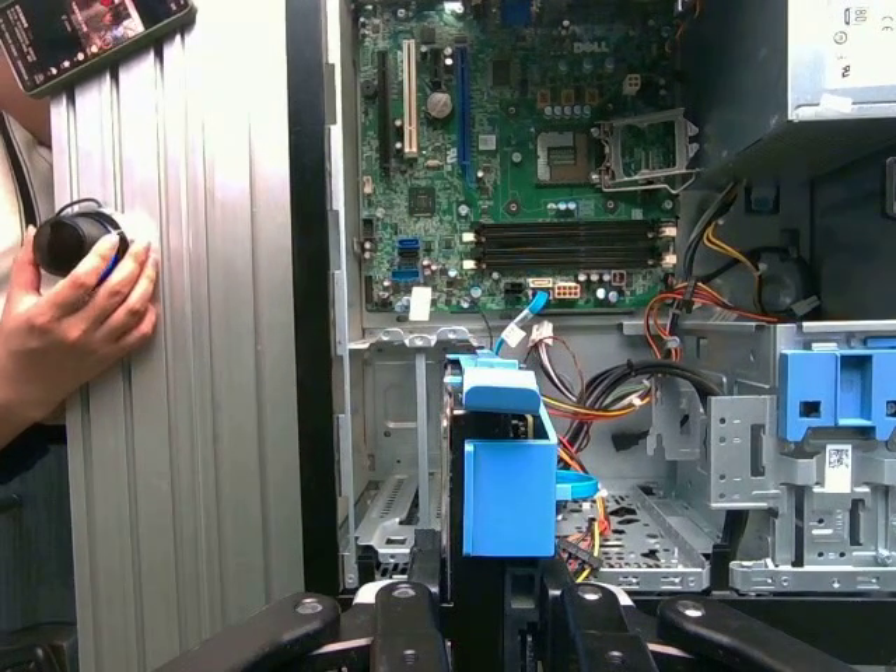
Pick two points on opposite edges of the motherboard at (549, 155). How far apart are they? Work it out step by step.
True size ≈ 24.5 cm
Opposite edges: (362, 157), (690, 155)
Apparent size = √((690 - 362)² + (157 - 155)²) = 328 px
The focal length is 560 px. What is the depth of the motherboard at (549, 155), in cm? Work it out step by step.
Depth = focal length × true size / apparent size = 560 × 24.5 / 328 = 41.8 cm
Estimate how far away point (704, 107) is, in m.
0.38
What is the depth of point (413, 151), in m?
0.42
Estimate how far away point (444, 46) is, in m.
0.43
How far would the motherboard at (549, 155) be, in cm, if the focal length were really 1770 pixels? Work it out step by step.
Depth = focal length × true size / apparent size = 1770 × 24.5 / 328 = 132.2 cm
